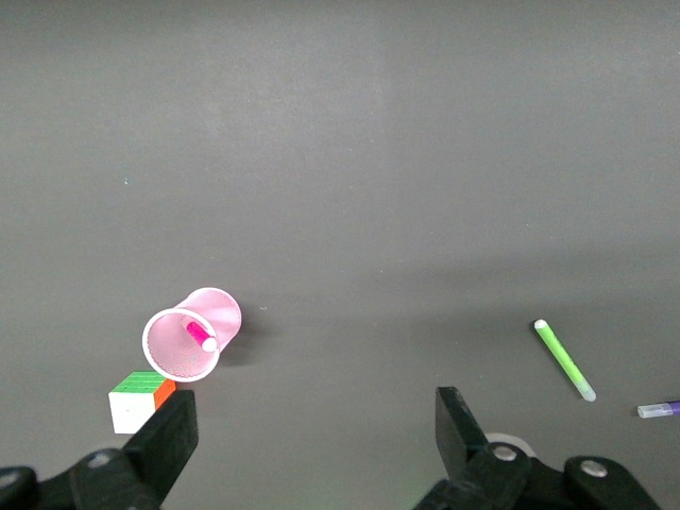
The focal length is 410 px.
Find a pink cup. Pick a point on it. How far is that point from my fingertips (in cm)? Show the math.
Where the fingertips would meet: pixel (317, 415), depth: about 16.4 cm
Pink cup: pixel (185, 337), depth: about 52.3 cm
Ahead = object depth - fingertip depth = 52.3 - 16.4 = 35.9 cm
Right of the fingertips: about -19.1 cm
Down from the fingertips: about 3.7 cm
Straight-line distance = sqrt(ahead^2 + right^2 + down^2) = sqrt(35.9^2 + (-19.1)^2 + 3.7^2) = 40.8 cm
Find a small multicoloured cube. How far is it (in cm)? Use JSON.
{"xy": [135, 398], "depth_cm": 53.9}
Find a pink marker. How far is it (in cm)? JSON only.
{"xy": [208, 344], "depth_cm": 45.2}
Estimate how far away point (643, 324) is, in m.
0.522
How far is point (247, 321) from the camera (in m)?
0.561
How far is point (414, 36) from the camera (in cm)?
46.9
